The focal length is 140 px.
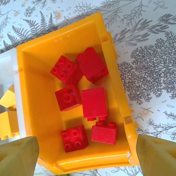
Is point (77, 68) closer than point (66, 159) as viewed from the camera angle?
No

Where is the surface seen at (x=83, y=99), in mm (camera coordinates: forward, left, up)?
(197, 7, -15)

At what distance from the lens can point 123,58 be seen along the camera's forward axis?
0.737ft

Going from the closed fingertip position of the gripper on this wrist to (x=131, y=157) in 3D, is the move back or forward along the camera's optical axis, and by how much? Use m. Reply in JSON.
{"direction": "forward", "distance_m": 0.065}

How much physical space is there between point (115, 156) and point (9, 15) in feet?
1.152

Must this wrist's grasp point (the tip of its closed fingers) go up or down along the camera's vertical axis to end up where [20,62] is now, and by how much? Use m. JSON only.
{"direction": "up", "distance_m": 0.069}

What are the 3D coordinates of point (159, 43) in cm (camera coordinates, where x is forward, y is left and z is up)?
(21.1, -10.6, 6.5)

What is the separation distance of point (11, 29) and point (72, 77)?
0.679ft

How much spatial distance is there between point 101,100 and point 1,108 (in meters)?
0.204

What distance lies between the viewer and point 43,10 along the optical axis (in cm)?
28.6

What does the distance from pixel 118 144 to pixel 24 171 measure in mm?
135

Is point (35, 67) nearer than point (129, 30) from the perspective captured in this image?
Yes

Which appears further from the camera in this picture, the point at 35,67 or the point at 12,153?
the point at 35,67

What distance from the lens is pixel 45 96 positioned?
0.208m

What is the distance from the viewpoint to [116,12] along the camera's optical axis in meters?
0.238

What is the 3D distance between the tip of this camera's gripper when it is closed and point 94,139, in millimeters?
99

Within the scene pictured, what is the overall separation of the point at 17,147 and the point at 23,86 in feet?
0.381

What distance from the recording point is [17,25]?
30.3 cm

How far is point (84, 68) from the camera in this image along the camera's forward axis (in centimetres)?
20.4

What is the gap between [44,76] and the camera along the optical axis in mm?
220

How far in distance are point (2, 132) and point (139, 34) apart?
0.272 m

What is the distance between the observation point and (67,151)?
0.668 ft

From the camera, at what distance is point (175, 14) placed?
0.210 metres

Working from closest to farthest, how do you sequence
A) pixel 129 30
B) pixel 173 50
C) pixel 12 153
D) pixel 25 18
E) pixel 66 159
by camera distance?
pixel 12 153 → pixel 66 159 → pixel 173 50 → pixel 129 30 → pixel 25 18

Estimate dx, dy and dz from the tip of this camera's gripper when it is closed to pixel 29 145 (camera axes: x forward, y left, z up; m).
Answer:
(-0.013, 0.033, 0.003)

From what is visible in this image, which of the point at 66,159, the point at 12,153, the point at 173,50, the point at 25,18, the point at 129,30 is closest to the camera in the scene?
the point at 12,153

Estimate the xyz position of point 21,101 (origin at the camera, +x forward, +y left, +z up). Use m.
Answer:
(0.176, 0.083, -0.016)
